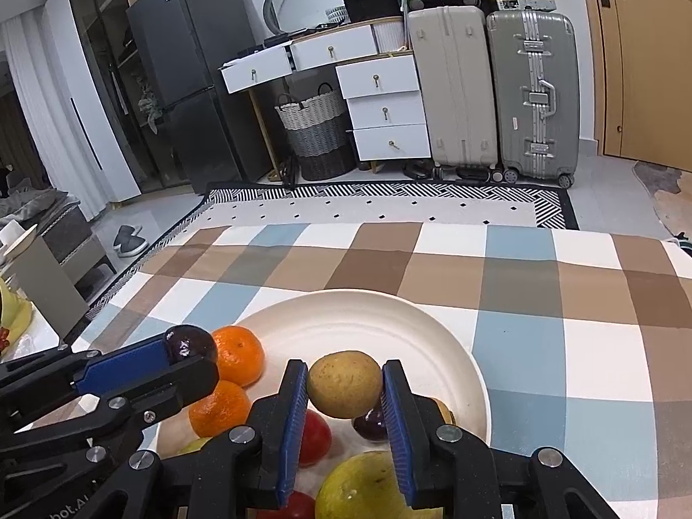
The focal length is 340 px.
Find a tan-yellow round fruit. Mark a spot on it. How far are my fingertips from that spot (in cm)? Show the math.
Where the fingertips would meet: at (346, 381), depth ~ 12.9 cm
Tan-yellow round fruit: at (344, 385), depth ~ 11.2 cm
Ahead = object depth - fingertip depth = 11.2 - 12.9 = -1.7 cm
Right of the fingertips ~ -0.1 cm
Down from the fingertips ~ -0.3 cm
Total distance = sqrt(ahead**2 + right**2 + down**2) = sqrt((-1.7)**2 + (-0.1)**2 + (-0.3)**2) = 1.7 cm
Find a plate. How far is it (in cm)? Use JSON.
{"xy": [310, 326], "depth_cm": 26.9}
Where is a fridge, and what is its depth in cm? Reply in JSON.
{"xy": [191, 25], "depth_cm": 137.1}
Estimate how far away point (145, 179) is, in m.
2.626
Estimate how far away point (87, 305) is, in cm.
121.2
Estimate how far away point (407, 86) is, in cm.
133.1
